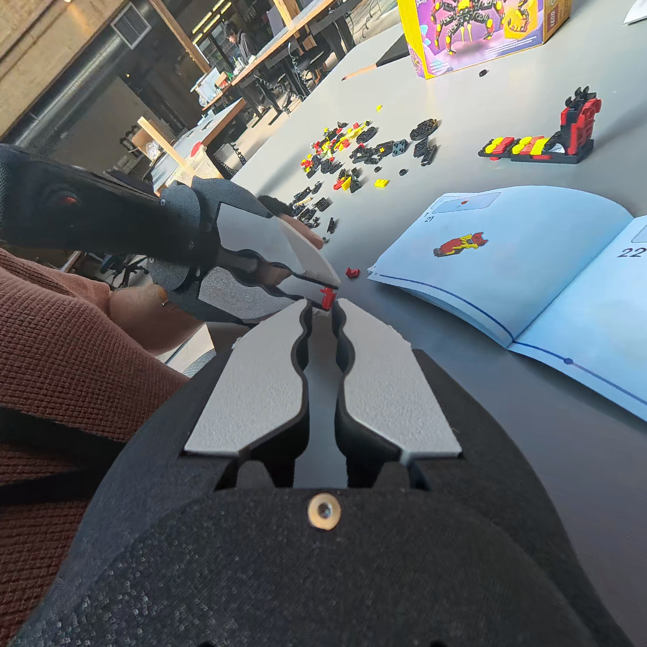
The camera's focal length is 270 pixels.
pixel <125, 227> camera depth: 7.0 inches.
depth to the open instruction booklet seen at <525, 266>: 6.2 inches.
the red-black-yellow assembly seen at <546, 143> depth: 7.9 inches.
point-to-point distance pixel <580, 472>–the red-black-yellow assembly seen at <546, 143>: 8.7 inches.
